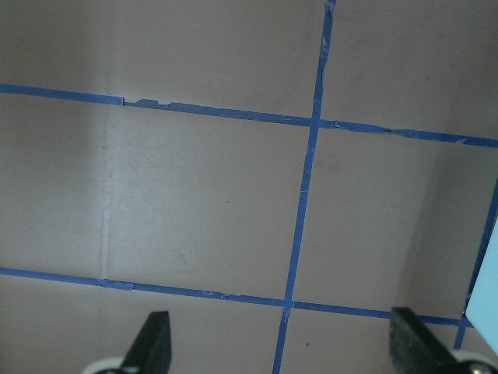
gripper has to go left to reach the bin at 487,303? No.
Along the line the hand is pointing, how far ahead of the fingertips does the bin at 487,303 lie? 26.3cm forward.
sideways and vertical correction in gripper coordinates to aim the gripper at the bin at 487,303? 27.3cm right, then 10.8cm down.
